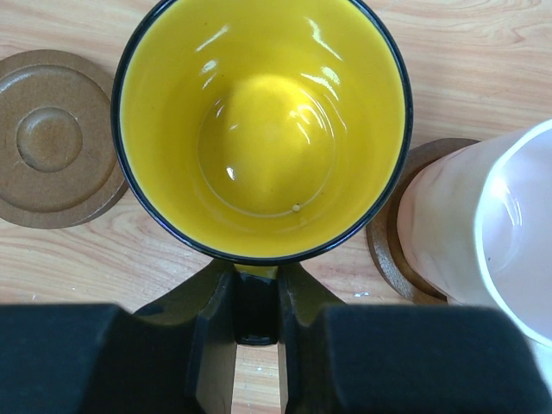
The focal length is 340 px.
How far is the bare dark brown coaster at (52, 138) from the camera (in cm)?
20.8
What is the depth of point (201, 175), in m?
0.14
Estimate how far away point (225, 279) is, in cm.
9.7
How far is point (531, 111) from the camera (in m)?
0.22
